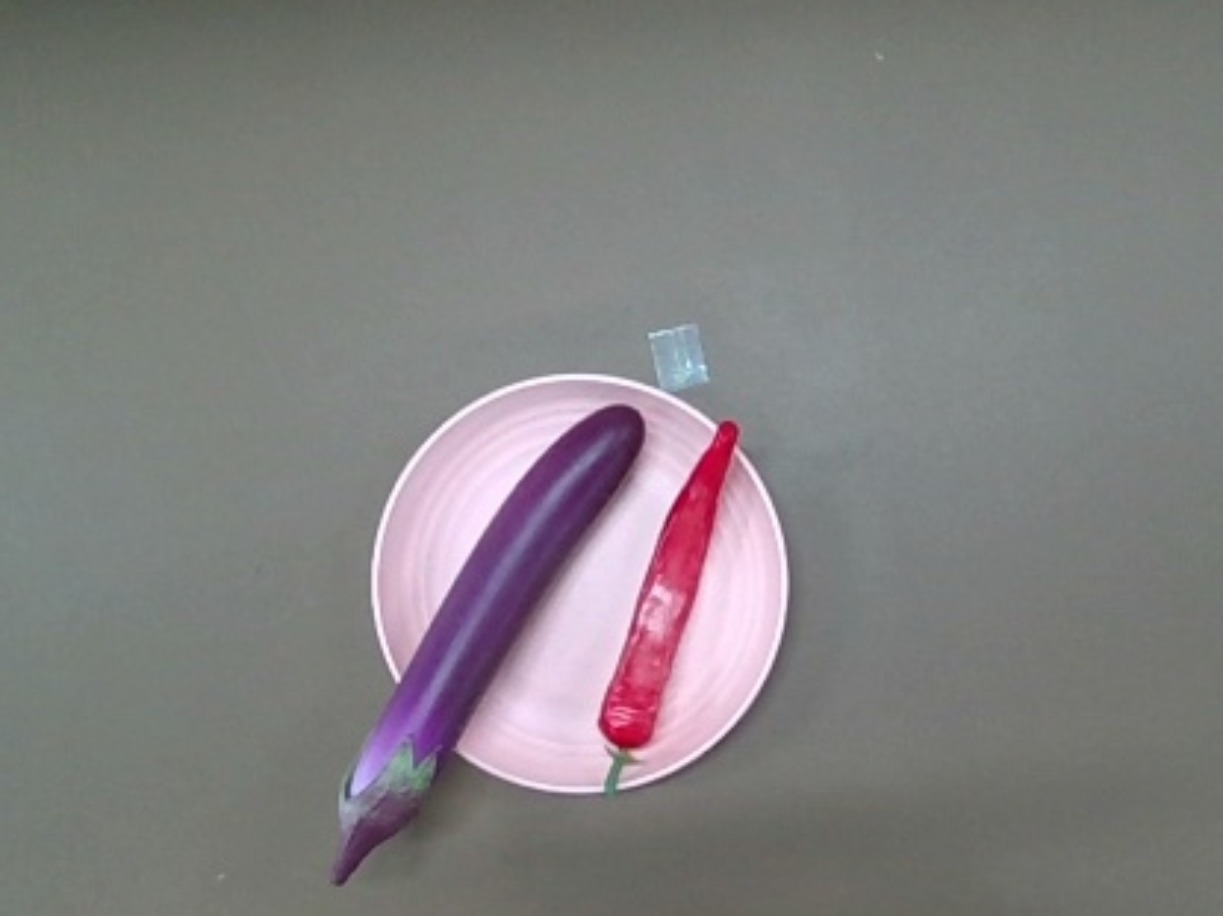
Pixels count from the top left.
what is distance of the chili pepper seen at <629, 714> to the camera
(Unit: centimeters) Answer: 52.4cm.
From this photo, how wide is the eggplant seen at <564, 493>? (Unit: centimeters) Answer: 3.4cm.
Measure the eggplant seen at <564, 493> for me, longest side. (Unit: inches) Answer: 9.3in.
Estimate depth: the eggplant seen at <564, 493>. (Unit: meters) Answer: 0.519m.
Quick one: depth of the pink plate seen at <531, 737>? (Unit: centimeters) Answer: 54.8cm.
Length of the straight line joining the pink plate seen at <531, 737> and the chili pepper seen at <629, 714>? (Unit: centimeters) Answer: 5.5cm.
